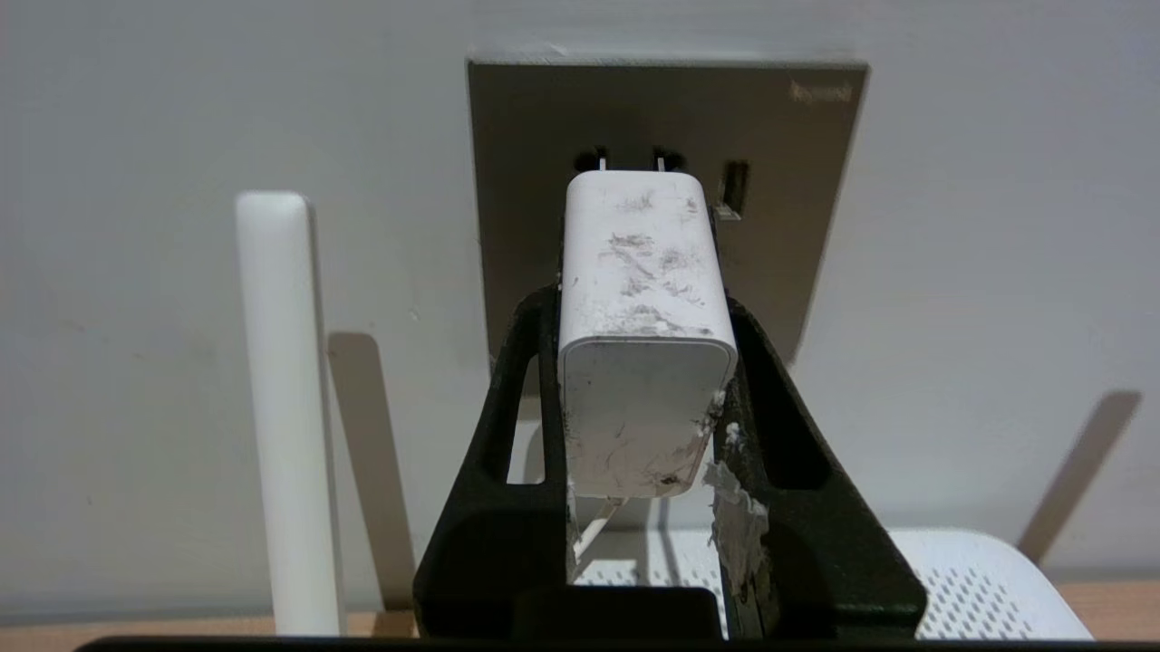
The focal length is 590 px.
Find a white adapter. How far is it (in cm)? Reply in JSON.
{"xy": [646, 331], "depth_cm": 9.2}
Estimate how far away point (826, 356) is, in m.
0.171
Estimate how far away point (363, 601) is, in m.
0.219
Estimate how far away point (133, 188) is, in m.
0.136
